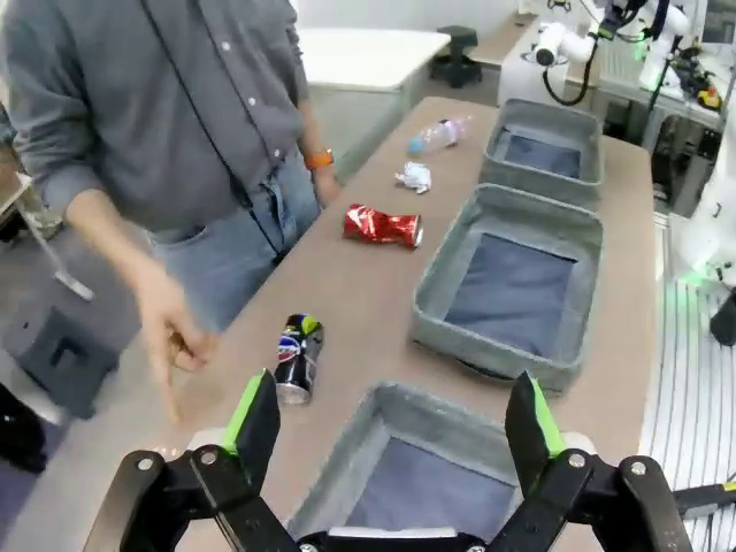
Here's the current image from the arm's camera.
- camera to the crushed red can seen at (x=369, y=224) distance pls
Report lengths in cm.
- 67.0 cm.
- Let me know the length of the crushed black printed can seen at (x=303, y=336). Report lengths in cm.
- 11.7 cm.
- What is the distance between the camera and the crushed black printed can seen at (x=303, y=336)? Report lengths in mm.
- 532 mm.
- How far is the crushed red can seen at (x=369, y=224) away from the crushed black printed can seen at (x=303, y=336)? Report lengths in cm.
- 23.0 cm.
